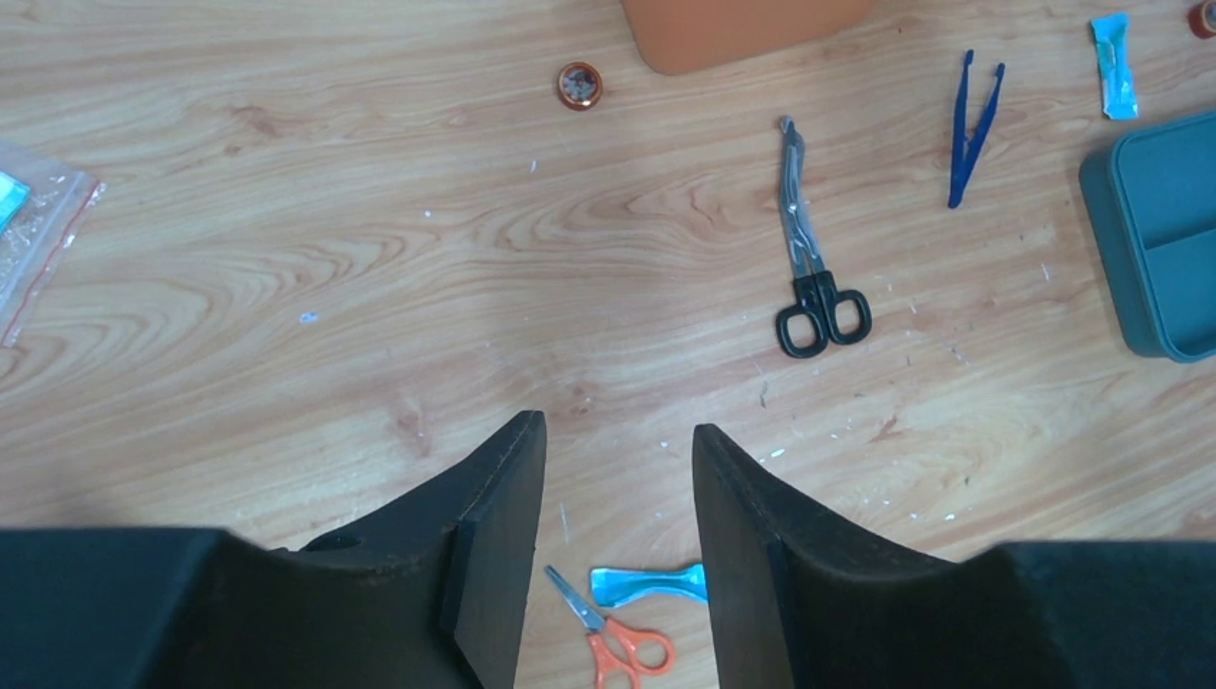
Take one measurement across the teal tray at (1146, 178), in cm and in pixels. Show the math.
Physical size ~ 15.9 cm
Opposite edges: (1147, 129), (1147, 355)
Size in the image = 355 - 129 = 226 px
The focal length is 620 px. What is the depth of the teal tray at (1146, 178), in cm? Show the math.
Distance = focal length * physical size / size in the image = 620 * 15.9 / 226 = 43.6 cm
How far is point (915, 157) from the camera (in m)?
0.397
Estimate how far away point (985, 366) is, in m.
0.401
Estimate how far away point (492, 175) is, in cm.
34.5
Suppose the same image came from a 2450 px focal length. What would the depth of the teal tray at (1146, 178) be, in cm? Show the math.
Distance = focal length * physical size / size in the image = 2450 * 15.9 / 226 = 172.4 cm
